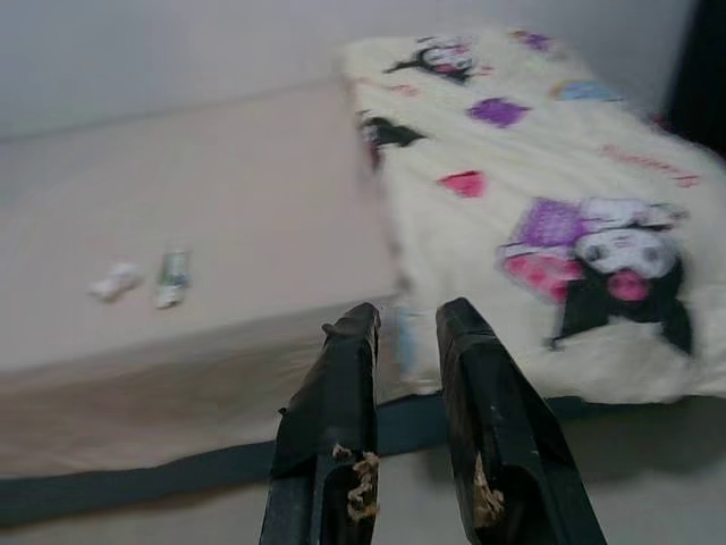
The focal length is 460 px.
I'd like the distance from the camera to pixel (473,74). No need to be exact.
103 cm, roughly.
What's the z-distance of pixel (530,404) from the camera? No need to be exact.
Close to 7 cm.
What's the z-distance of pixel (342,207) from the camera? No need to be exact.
Maybe 81 cm.
